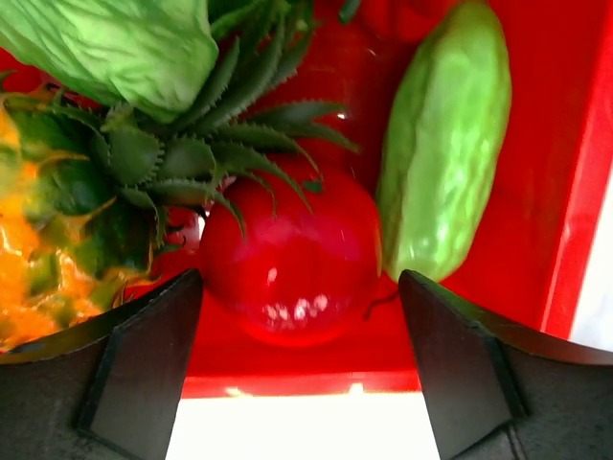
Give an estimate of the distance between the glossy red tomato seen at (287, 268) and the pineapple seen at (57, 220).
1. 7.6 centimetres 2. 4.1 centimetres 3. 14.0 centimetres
1

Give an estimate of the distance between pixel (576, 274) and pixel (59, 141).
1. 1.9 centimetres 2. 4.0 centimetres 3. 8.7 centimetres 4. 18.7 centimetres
4

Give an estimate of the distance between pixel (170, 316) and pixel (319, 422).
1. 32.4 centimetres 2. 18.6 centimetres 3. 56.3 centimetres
2

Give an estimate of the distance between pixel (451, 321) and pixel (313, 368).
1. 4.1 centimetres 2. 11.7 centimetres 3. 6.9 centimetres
3

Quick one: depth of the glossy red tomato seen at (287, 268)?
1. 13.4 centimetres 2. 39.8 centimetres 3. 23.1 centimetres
1

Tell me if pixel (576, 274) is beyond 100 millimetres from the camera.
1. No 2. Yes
2

